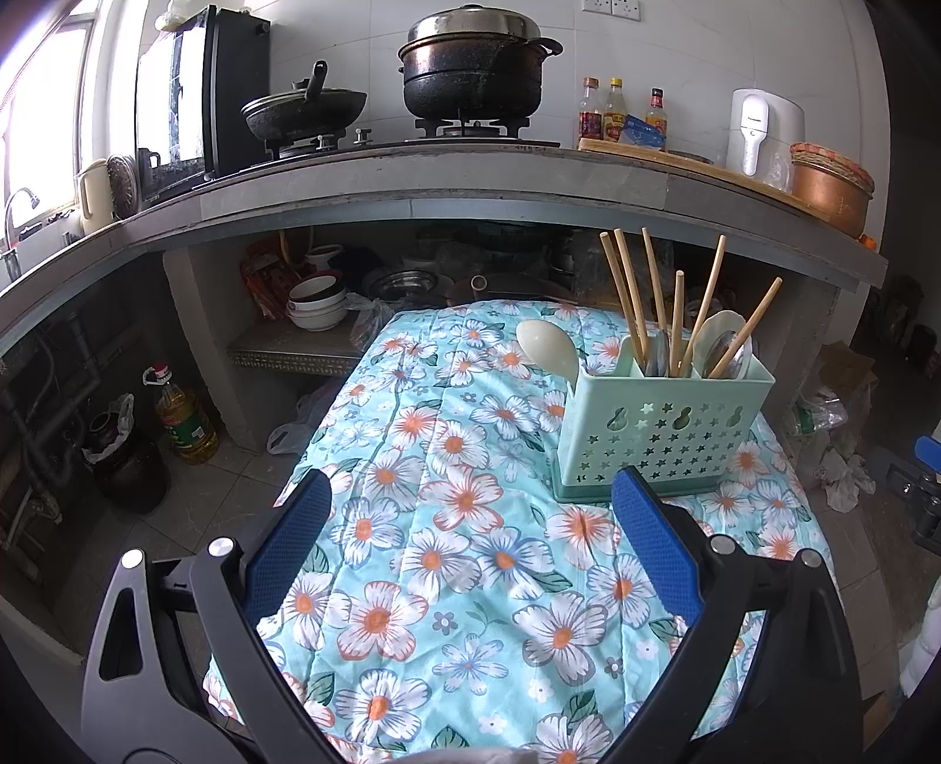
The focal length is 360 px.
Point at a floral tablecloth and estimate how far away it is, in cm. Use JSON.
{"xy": [447, 529], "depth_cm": 28.6}
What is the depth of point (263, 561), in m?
0.07
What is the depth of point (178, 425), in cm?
83.5
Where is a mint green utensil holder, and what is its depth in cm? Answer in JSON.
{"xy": [659, 429], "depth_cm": 26.9}
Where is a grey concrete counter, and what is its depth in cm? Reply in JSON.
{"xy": [471, 177], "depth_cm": 45.1}
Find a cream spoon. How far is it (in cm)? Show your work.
Position in the image: (547, 353)
Edge pixels: (516, 327), (579, 365)
Size in the image = √((579 − 516)² + (365 − 327)²) = 74 px
Real size ≈ 6.2 cm
Depth = focal length × real size / size in the image = 360 × 6.2 / 74 = 30.2 cm
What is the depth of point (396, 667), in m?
0.19
